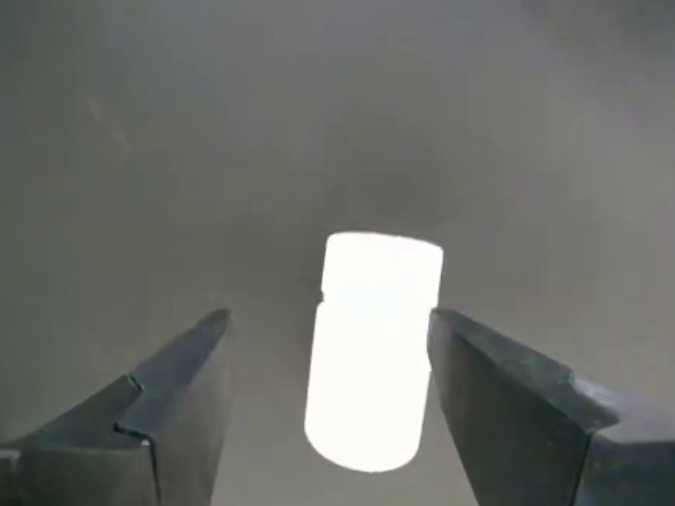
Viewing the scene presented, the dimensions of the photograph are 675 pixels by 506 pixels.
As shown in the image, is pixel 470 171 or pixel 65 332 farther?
pixel 65 332

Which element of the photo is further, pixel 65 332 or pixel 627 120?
pixel 65 332

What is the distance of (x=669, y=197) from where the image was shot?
0.154 meters

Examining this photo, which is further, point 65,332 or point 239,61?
point 65,332

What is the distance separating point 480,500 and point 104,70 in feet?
0.528

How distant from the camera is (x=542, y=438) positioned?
6.9 cm

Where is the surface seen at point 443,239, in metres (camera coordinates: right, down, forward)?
(0.032, -0.004, 0.160)

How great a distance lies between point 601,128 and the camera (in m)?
0.151

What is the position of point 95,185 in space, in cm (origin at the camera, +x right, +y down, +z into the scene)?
(-8.3, -2.3, 16.6)

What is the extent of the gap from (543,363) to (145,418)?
0.193 feet

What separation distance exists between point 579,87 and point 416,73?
46 millimetres

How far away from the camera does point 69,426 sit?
58 mm

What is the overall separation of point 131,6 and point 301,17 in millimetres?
56

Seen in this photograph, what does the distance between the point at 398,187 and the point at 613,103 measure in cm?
6.5

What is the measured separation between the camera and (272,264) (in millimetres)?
166

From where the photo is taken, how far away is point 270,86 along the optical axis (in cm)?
15.6

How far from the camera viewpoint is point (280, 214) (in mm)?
162

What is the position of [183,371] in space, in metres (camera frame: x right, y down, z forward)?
(-0.023, 0.018, 0.074)

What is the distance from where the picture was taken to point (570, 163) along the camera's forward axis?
0.154m

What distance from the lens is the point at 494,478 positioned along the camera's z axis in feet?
0.269

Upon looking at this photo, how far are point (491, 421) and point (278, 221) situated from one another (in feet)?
0.325
